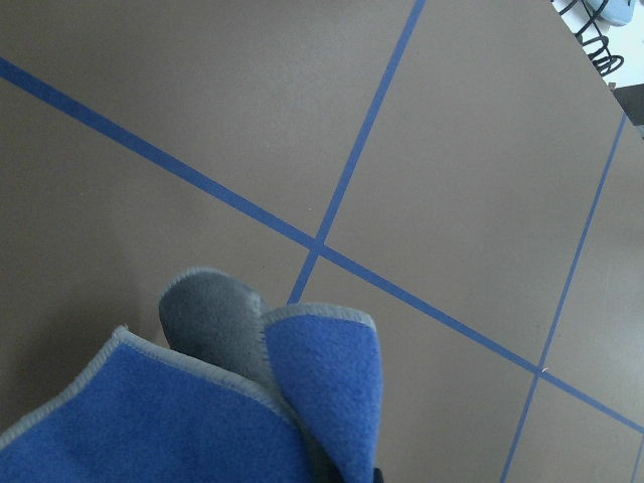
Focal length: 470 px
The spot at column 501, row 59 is 0.00 m above the work surface.
